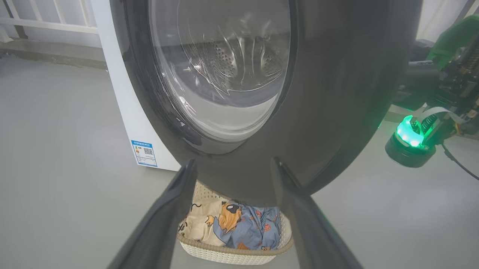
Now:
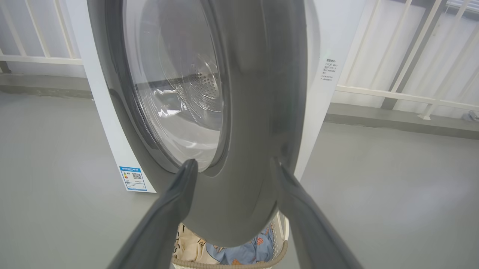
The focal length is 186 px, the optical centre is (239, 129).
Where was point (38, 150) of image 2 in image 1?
[52, 117]
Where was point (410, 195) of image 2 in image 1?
[425, 197]
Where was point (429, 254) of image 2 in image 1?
[437, 258]
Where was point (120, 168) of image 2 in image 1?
[132, 142]
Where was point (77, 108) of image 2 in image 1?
[91, 78]
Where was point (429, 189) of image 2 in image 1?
[444, 193]
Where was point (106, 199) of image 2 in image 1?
[117, 171]
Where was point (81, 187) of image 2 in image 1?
[93, 157]
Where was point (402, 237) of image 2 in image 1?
[412, 238]
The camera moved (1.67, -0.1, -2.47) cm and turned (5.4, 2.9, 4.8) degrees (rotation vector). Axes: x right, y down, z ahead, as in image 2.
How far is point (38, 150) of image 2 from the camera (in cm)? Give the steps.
Match in image 1: (52, 117)
Lens distortion: too large to triangulate
Depth by eye ≈ 73.5 cm
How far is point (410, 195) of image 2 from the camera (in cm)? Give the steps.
Match in image 1: (425, 197)
Lens distortion: too large to triangulate
Depth by eye ≈ 72.3 cm
